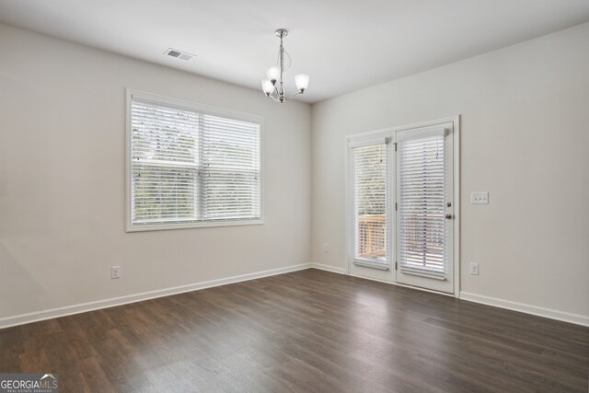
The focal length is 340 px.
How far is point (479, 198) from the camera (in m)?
3.873
